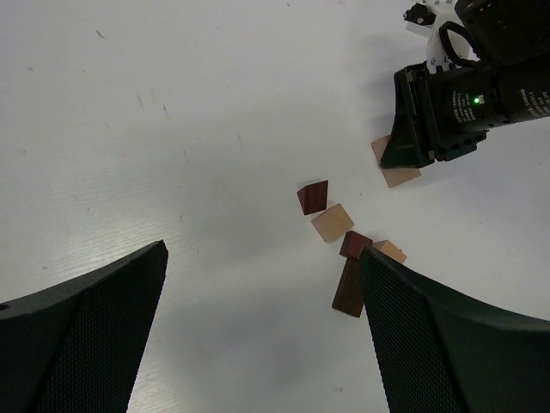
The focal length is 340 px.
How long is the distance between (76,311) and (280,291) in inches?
11.55

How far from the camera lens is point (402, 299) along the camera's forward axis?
0.322 ft

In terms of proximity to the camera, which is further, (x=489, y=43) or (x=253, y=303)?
(x=253, y=303)

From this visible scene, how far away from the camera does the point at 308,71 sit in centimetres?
43.0

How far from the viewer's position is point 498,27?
23.0 cm

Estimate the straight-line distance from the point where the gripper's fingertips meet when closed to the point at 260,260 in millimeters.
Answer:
219

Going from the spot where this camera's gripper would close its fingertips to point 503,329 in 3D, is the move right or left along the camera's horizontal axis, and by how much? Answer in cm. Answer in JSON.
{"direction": "right", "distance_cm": 4.6}

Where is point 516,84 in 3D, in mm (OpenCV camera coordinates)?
(188, -96, 257)

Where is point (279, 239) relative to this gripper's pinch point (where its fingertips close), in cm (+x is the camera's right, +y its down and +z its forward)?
(1.3, 1.7, 22.6)

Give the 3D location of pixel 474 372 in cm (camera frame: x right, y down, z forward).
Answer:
(3.8, 3.1, 6.3)

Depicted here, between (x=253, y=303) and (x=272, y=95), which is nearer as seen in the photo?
(x=253, y=303)

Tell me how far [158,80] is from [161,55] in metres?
0.03

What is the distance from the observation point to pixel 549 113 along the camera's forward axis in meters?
0.26

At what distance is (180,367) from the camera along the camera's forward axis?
32.2 cm

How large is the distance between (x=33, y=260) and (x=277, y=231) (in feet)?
0.78

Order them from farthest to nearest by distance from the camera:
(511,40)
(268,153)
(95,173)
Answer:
(268,153) → (95,173) → (511,40)

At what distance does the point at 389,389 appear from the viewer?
10.9cm

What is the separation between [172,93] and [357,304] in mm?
314

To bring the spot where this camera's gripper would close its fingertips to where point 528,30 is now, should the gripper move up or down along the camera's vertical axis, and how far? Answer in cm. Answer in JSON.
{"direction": "up", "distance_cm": 13.7}

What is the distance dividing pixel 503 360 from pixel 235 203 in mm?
326

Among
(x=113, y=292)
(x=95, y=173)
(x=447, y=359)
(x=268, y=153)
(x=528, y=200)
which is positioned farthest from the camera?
(x=528, y=200)

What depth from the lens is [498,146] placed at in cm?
49.5

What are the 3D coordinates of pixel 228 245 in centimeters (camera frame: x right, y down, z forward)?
(-4.8, 3.9, 35.8)

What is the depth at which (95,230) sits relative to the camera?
1.071 feet

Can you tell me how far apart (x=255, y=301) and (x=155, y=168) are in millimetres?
176

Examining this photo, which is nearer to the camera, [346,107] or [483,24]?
[483,24]

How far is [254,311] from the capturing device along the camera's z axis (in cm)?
35.2
